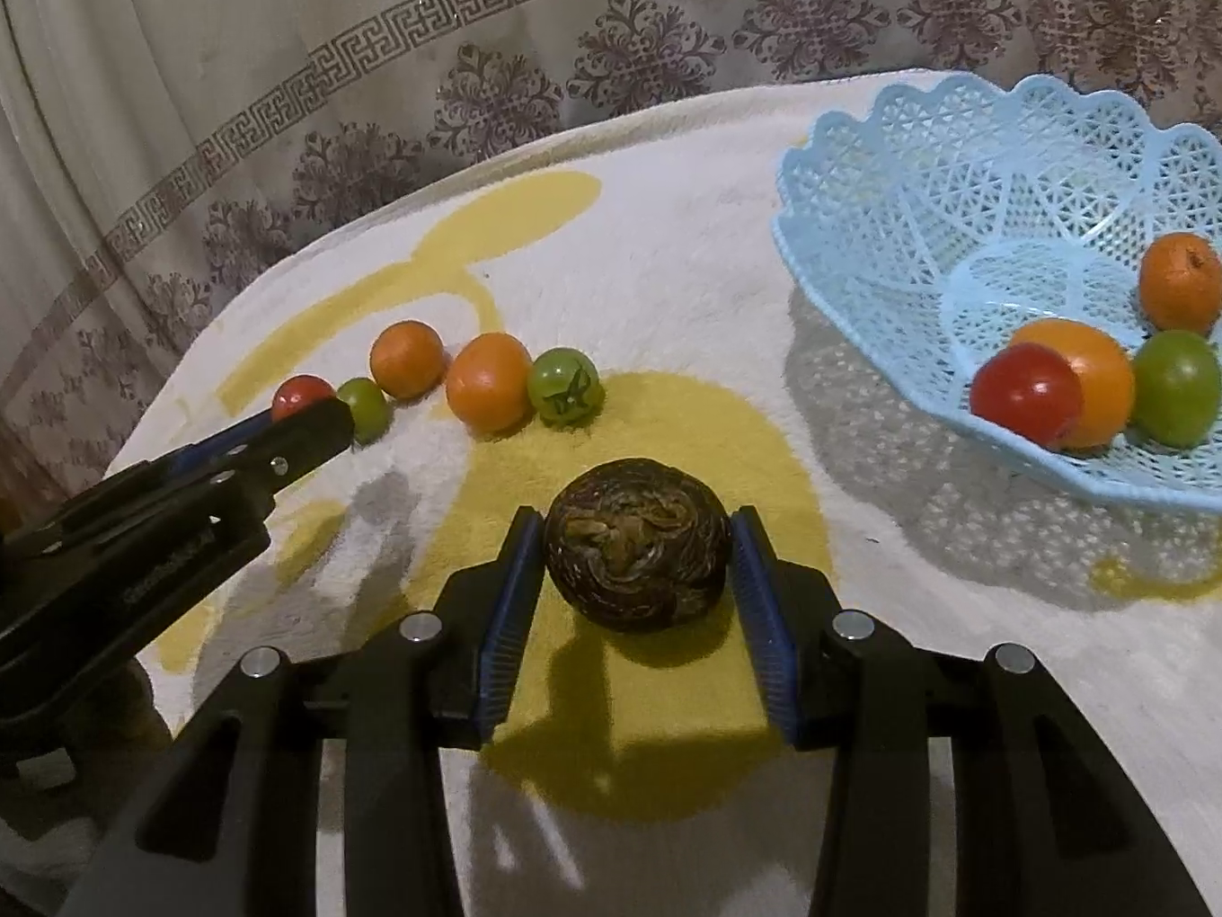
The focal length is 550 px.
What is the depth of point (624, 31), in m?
0.412
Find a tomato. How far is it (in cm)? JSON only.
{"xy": [1024, 389], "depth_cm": 9.9}
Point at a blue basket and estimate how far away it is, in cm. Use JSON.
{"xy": [960, 215], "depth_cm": 19.4}
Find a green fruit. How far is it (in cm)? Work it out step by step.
Position in the image: (565, 389)
Opposite edges: (550, 349), (576, 421)
Span in the image = √((576 - 550)² + (421 - 349)²) = 77 px
Actual span ≈ 2.8 cm
Distance = focal length × actual span / span in the image = 550 × 2.8 / 77 = 20.0 cm
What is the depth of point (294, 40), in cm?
39.7
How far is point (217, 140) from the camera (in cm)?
44.9
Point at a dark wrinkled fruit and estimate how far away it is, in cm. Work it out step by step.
Position in the image: (635, 539)
Opposite edges: (545, 545), (728, 545)
Span in the image = 728 - 545 = 183 px
Actual span ≈ 3.9 cm
Distance = focal length × actual span / span in the image = 550 × 3.9 / 183 = 11.7 cm
